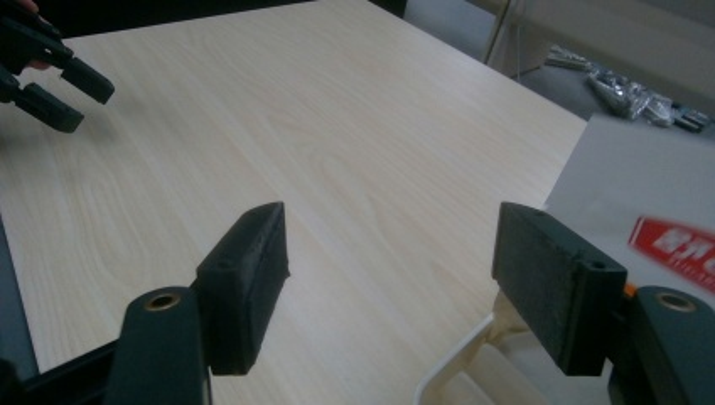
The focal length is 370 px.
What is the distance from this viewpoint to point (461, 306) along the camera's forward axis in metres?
0.281

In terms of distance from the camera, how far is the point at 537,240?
8.4 cm

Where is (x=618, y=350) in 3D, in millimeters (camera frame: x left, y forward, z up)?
(-49, 68, -27)

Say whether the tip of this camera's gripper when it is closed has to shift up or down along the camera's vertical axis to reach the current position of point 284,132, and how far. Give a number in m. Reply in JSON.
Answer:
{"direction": "up", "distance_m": 0.087}

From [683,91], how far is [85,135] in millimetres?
1590

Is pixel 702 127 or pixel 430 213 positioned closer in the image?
pixel 430 213

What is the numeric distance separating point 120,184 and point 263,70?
0.248 meters

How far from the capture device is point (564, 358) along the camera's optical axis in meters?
0.074

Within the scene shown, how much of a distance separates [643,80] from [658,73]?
5.0cm

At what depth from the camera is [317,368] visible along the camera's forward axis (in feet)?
0.782

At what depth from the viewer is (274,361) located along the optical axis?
239 mm

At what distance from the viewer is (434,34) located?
2.078 m

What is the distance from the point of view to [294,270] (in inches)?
11.35

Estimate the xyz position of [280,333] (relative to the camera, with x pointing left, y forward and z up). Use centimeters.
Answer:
(5.2, 25.2, -9.0)

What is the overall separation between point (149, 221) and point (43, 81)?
10.25 inches

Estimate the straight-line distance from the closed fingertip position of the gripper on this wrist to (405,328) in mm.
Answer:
174

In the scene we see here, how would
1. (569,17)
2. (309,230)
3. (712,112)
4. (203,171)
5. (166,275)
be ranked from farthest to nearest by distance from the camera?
(569,17) → (712,112) → (203,171) → (309,230) → (166,275)

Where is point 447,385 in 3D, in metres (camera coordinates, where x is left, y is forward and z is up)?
(-0.049, 0.195, -0.098)

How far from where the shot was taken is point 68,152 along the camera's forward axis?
13.61 inches

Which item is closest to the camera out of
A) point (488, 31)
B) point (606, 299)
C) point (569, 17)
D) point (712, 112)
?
point (606, 299)

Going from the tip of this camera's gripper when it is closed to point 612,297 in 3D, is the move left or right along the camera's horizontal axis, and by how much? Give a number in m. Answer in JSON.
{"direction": "right", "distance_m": 0.039}

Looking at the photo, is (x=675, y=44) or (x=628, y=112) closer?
(x=675, y=44)

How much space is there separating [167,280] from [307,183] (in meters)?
0.148

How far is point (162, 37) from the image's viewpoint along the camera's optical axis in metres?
0.517

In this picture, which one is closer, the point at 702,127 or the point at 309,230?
the point at 309,230

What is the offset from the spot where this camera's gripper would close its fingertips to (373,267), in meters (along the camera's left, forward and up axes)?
(-0.005, 0.185, -0.043)

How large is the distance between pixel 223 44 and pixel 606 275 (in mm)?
572
